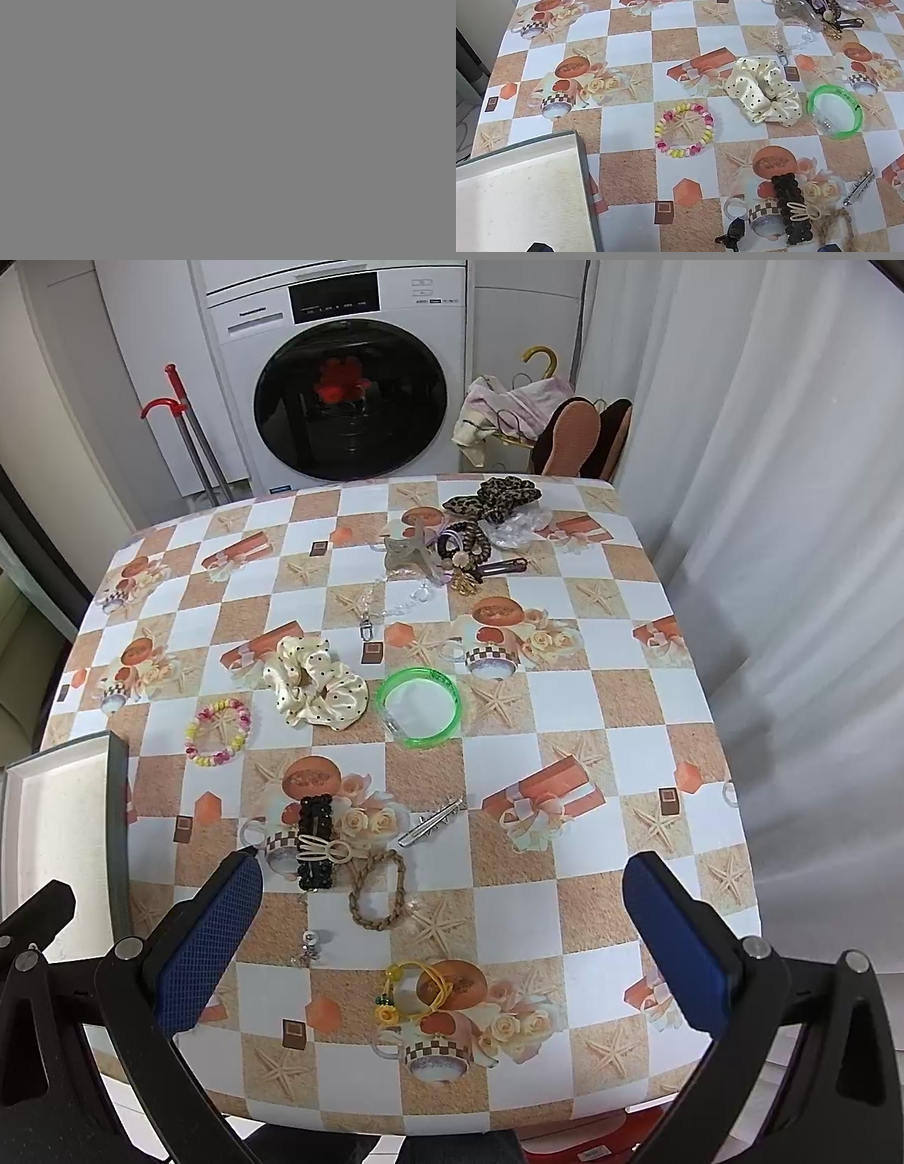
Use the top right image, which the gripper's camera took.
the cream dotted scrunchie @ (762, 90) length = 10 centimeters.
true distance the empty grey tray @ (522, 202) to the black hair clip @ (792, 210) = 30 centimeters.
